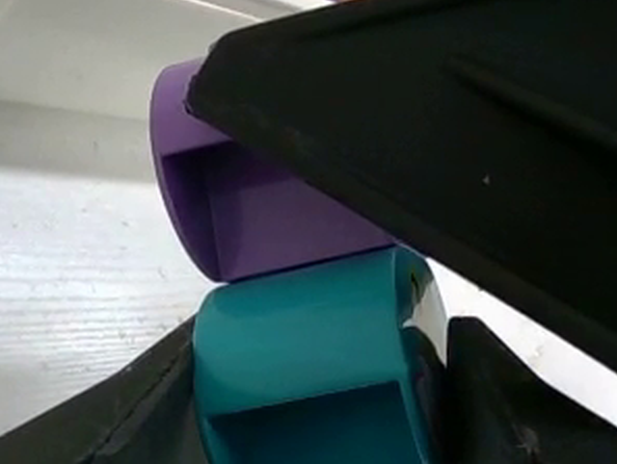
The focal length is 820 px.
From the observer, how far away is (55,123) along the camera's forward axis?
28.4 cm

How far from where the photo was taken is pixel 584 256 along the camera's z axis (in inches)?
3.94

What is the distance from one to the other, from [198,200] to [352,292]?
1.18 inches

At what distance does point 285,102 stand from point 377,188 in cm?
1.8

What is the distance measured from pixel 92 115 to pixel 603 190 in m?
0.228

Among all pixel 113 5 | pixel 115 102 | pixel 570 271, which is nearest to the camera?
pixel 570 271

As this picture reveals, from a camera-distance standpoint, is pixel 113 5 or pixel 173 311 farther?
pixel 173 311

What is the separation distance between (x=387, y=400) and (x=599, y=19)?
0.060 m

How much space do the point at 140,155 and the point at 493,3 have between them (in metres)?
0.213

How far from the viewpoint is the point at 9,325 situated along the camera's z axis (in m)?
0.249

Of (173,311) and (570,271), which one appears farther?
(173,311)

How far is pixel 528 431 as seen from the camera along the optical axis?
0.289ft

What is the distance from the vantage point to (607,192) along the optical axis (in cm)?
10.0

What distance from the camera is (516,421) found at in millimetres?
92

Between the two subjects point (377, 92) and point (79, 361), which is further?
point (79, 361)

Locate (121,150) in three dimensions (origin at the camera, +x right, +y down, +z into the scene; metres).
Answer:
(-0.066, -0.029, 0.297)

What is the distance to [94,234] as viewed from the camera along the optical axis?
0.913 ft

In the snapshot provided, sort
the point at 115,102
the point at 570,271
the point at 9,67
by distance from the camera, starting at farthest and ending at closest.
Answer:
the point at 115,102 → the point at 9,67 → the point at 570,271

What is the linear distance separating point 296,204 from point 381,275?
0.019 m

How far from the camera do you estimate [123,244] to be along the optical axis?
284 millimetres

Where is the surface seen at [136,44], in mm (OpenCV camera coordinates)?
(-51, -56, 249)

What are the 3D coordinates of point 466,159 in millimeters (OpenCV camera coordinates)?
(21, -10, 106)

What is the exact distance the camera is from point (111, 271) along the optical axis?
278mm
